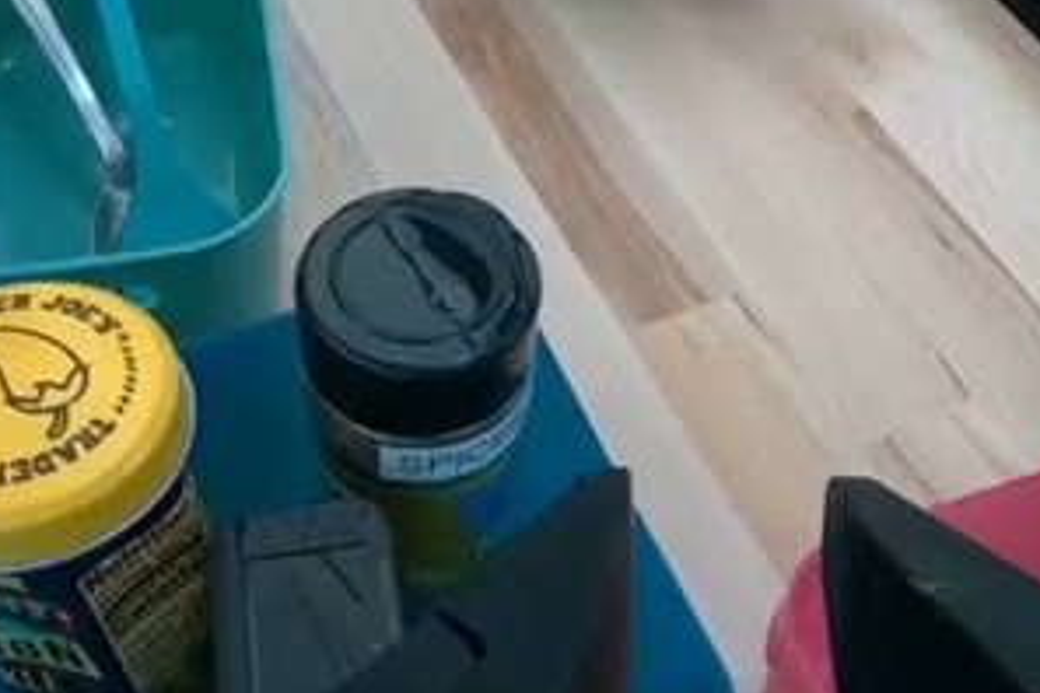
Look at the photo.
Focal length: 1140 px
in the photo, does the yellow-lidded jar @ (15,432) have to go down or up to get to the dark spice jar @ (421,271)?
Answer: Up
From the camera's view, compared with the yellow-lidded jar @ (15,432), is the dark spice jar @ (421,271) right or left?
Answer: Right
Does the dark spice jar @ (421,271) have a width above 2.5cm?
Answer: Yes
